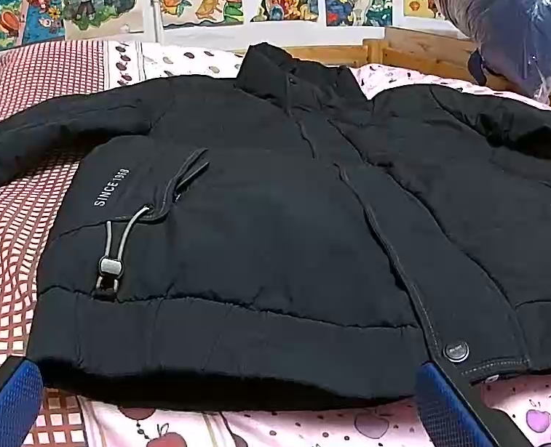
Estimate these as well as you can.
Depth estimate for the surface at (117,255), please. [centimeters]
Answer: Approx. 26.0 centimeters
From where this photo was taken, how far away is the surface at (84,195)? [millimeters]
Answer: Approx. 329 millimeters
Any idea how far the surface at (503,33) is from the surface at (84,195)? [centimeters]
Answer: Approx. 85.7 centimeters
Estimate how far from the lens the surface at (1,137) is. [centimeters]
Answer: Approx. 41.1 centimeters
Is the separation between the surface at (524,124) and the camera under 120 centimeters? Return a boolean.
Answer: True
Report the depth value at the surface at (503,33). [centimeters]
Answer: Approx. 78.4 centimeters
